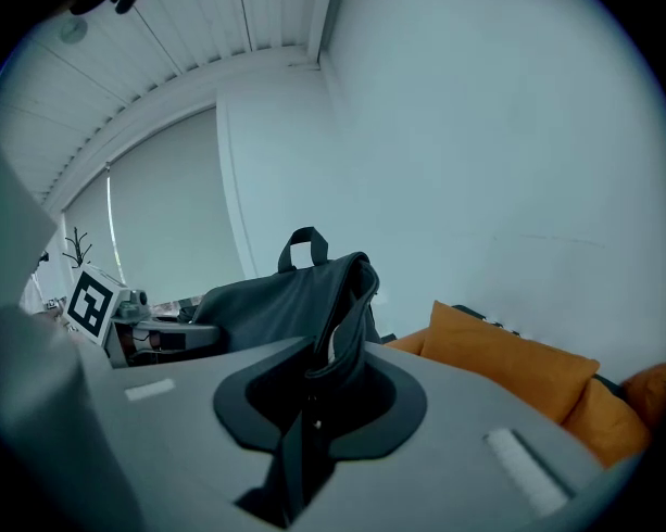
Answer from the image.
1. the depth at the surface at x=391, y=309? Tell me briefly.
Close to 131 cm.
2. Guess how far the surface at x=316, y=216 is from the lens. Tell me briefly.
The depth is 134 cm.
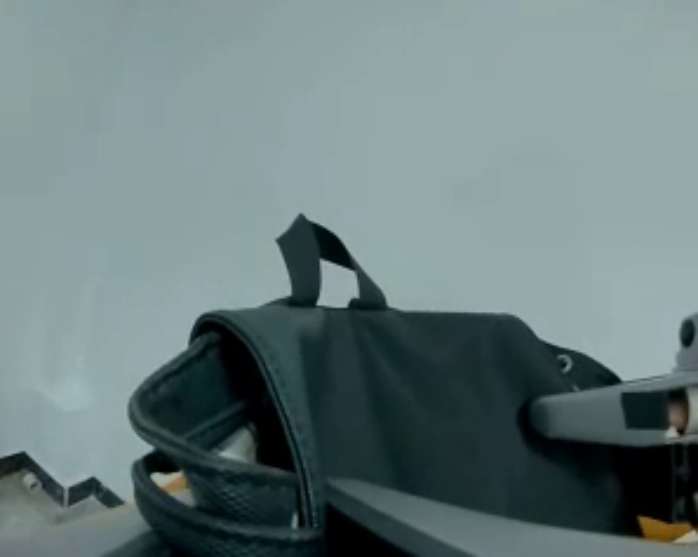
3. the depth at the surface at x=3, y=184? Tell me briefly.
Close to 77 cm.
4. Guess how far the surface at x=92, y=125 is from the lens. Tell me briefly.
The depth is 103 cm.
